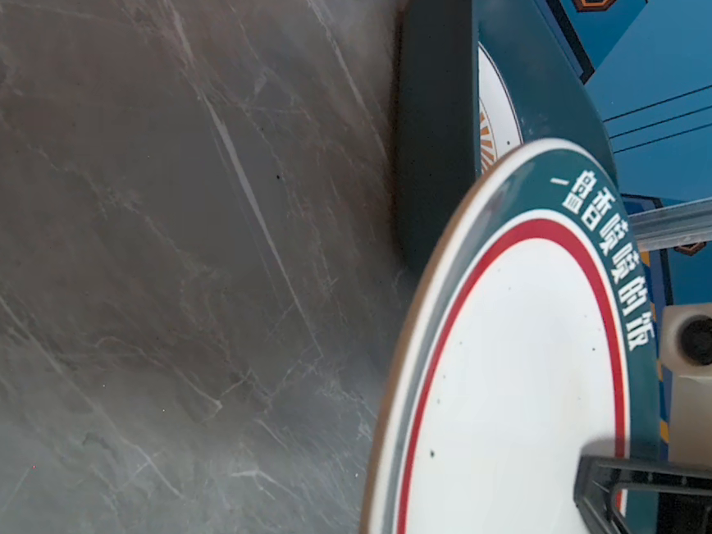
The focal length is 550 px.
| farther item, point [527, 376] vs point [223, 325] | point [223, 325] |
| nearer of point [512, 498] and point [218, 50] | point [512, 498] |
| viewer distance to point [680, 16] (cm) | 50.7 |
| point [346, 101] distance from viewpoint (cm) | 34.6 |
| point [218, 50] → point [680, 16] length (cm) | 45.5 |
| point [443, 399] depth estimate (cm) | 12.5 |
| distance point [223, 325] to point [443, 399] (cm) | 14.5 |
